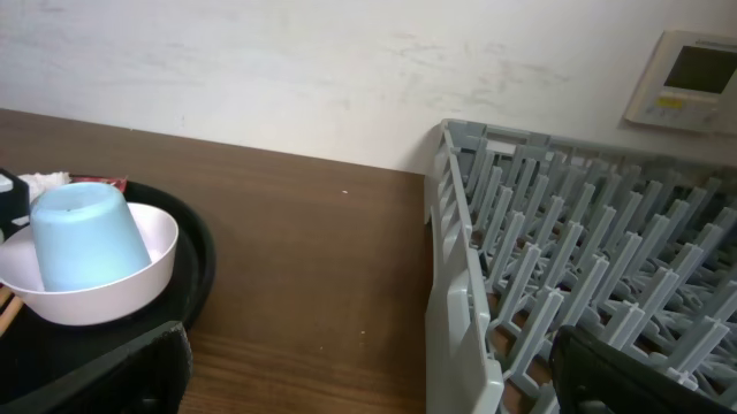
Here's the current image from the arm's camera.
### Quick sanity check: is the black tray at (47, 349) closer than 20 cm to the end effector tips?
nope

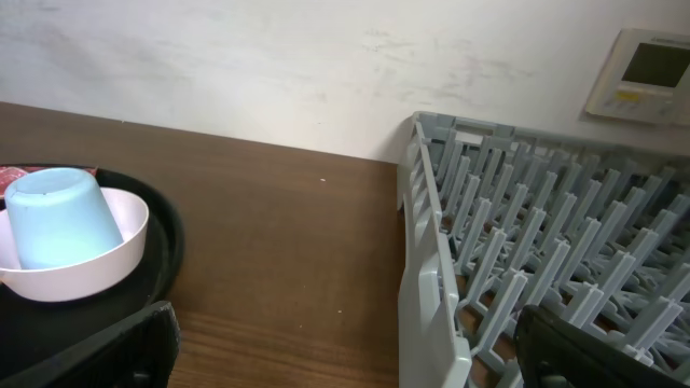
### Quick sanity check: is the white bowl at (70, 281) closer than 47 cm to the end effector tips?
yep

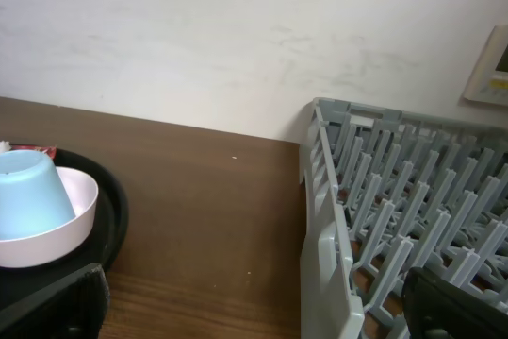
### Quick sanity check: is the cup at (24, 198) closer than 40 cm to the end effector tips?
yep

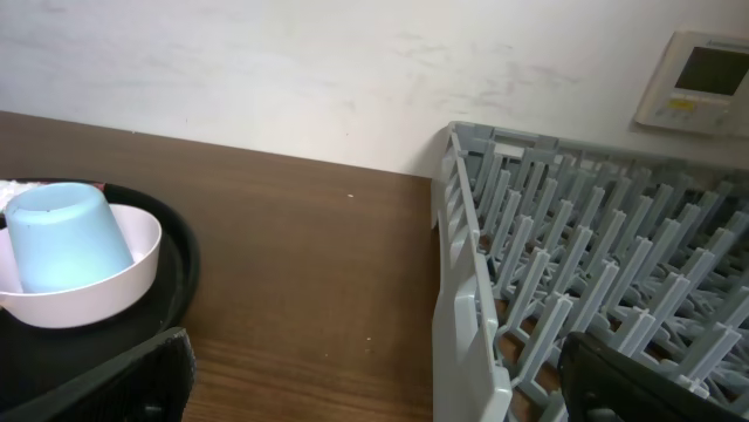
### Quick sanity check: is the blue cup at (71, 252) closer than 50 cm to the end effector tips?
yep

